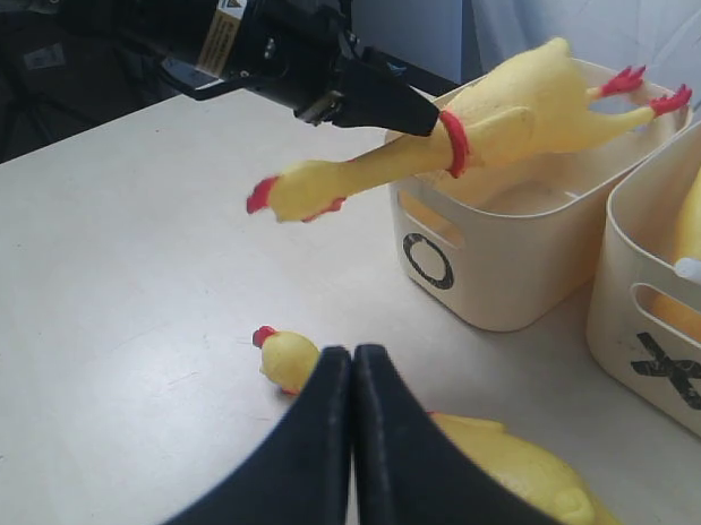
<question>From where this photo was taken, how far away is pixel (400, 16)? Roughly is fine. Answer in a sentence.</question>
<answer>Pixel (400, 16) is at a depth of 1.27m.</answer>
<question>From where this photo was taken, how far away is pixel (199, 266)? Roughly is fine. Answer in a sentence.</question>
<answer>Pixel (199, 266) is at a depth of 0.60m.</answer>
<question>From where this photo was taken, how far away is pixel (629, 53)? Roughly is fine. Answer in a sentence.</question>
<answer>Pixel (629, 53) is at a depth of 0.71m.</answer>
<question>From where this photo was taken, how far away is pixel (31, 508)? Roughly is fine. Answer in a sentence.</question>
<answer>Pixel (31, 508) is at a depth of 0.42m.</answer>
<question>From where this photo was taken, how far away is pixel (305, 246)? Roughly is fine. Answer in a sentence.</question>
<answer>Pixel (305, 246) is at a depth of 0.61m.</answer>
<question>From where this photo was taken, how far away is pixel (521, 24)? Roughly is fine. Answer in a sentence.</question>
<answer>Pixel (521, 24) is at a depth of 0.90m.</answer>
